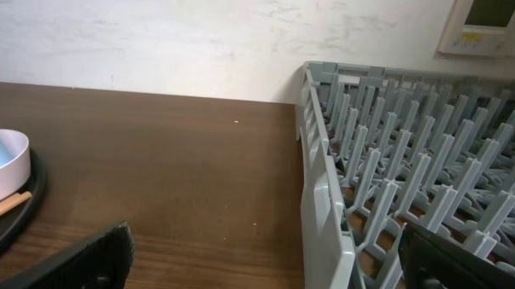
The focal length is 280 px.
[INFO] the round black tray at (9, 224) left or right of hand: Left.
